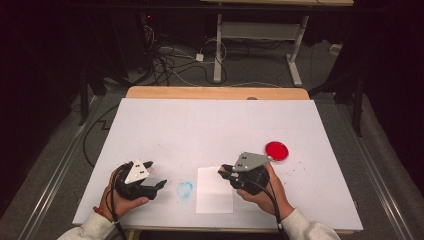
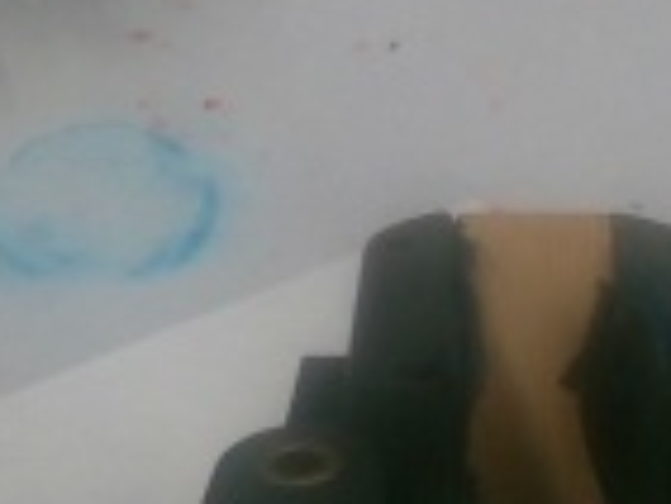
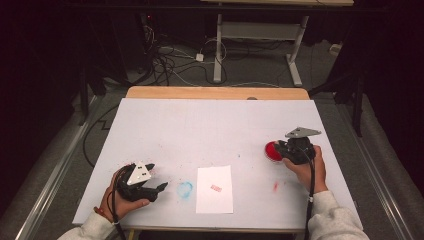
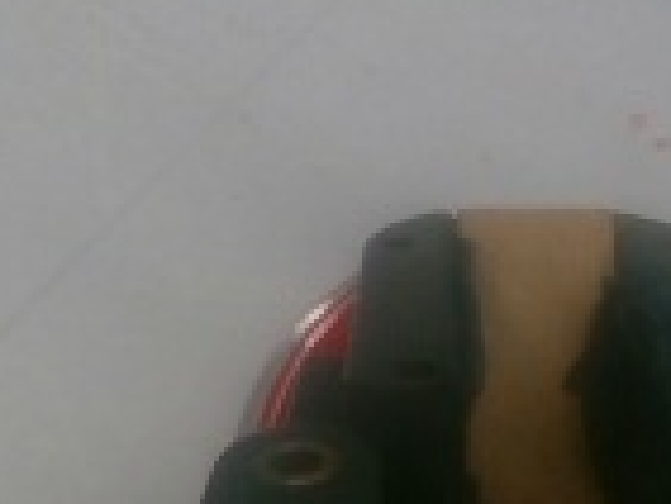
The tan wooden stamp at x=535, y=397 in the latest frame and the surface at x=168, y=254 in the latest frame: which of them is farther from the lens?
the surface at x=168, y=254 in the latest frame

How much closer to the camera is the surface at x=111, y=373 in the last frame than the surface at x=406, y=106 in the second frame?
9.1 centimeters

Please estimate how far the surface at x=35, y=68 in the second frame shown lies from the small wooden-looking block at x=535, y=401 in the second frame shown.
19.4 centimeters

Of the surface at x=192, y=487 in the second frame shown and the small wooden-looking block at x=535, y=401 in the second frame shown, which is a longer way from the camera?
the surface at x=192, y=487 in the second frame shown

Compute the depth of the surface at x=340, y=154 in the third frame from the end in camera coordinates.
23.9 centimeters

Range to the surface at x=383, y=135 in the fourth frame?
18.0 centimeters

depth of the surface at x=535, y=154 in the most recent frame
17.7 centimeters

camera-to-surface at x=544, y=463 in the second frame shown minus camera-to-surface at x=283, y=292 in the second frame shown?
-12.7 centimeters

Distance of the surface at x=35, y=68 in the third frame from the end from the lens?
25.4 centimeters

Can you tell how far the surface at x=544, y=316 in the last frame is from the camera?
9.3 centimeters

